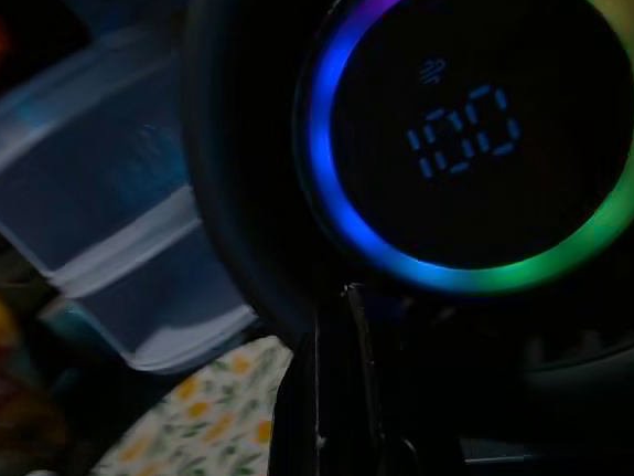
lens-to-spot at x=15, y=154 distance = 32.9 cm
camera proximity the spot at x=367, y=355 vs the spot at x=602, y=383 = the spot at x=367, y=355
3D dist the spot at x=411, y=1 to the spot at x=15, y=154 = 32.3 cm
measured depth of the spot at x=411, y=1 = 12.2 cm
